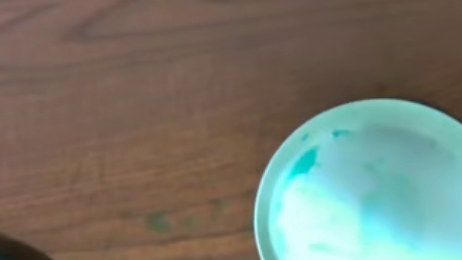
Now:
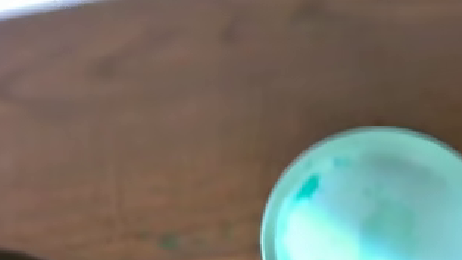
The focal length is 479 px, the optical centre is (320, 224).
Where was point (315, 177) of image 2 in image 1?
[313, 150]
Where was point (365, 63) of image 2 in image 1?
[366, 24]
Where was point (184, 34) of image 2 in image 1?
out of view
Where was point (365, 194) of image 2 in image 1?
[366, 170]
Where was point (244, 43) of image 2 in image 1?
[234, 1]
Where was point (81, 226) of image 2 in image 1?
[62, 206]
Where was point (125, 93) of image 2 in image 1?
[105, 58]
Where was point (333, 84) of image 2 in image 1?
[331, 47]
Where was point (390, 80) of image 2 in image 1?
[393, 42]
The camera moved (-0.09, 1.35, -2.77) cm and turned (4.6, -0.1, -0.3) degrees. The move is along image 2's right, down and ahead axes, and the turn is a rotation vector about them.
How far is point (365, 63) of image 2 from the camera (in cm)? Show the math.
Match in image 1: (366, 24)
Lens distortion: small
Without the rotation = (366, 24) rotated by (-4.6, 0.1, 0.3) degrees = (366, 68)
Disparity in y = 68 - 63 = 5 px, too small to triangulate
Depth: about 47.1 cm
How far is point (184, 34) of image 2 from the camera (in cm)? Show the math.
Match in image 1: out of view, so can't triangulate
Depth: about 50.0 cm
